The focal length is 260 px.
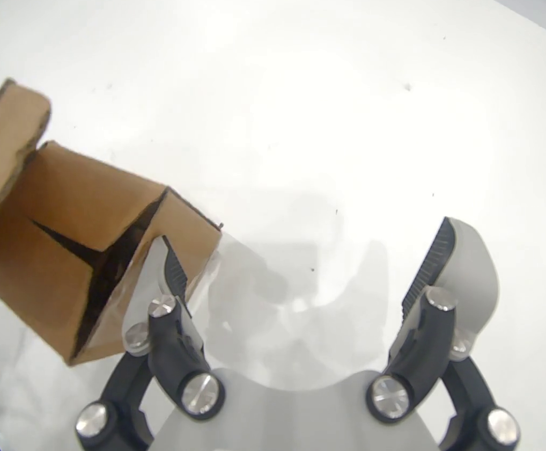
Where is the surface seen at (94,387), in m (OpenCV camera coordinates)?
(-0.118, 0.107, 0.172)

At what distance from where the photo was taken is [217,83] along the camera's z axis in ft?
0.78

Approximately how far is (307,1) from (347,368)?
0.35 metres

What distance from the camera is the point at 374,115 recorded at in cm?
21.5

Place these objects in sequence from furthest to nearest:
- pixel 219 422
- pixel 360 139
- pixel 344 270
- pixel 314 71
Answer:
pixel 314 71, pixel 360 139, pixel 344 270, pixel 219 422

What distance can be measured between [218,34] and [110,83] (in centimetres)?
11.7

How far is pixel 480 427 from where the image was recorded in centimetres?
5.7

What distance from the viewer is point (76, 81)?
0.25m

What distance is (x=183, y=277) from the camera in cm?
11.0

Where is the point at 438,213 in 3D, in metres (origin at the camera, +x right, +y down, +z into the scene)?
(0.127, -0.009, 0.187)

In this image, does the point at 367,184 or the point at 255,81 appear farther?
the point at 255,81

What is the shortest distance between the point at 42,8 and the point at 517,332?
57.9cm

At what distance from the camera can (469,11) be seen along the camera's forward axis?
24.5 cm

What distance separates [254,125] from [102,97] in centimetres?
15.2

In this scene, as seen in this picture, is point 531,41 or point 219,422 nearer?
point 219,422

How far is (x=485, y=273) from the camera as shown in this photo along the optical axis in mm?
70

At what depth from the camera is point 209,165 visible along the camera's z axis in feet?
0.70
